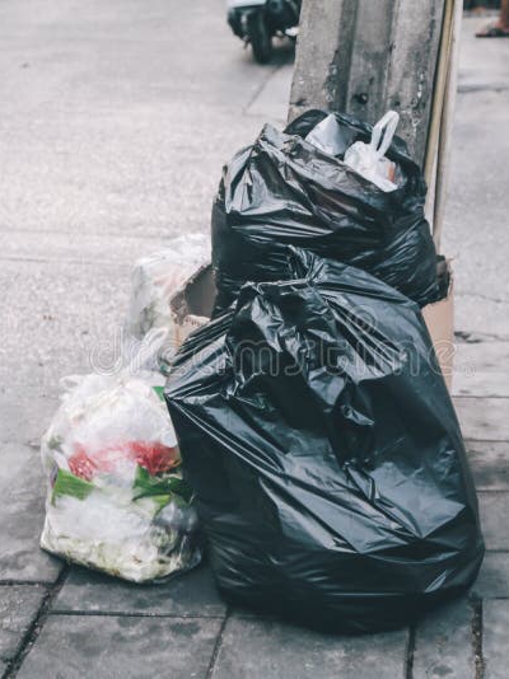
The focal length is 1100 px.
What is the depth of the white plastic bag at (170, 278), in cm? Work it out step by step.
Edge pixels: (194, 233), (128, 337)
Physical span ≈ 41.8 cm
Span in pixels = √((194 − 128)² + (337 − 233)²) = 123 px
Depth = focal length × physical span / span in pixels = 1100 × 41.8 / 123 = 373.8 cm
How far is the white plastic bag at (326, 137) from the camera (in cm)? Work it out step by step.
Edge pixels: (316, 124), (345, 153)
Physical span ≈ 11.9 cm
Span in pixels = √((345 − 316)² + (153 − 124)²) = 41 px
Depth = focal length × physical span / span in pixels = 1100 × 11.9 / 41 = 319.3 cm
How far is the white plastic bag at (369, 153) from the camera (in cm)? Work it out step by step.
Edge pixels: (387, 111), (387, 192)
Physical span ≈ 23.1 cm
Span in pixels = 192 − 111 = 81 px
Depth = focal length × physical span / span in pixels = 1100 × 23.1 / 81 = 313.7 cm
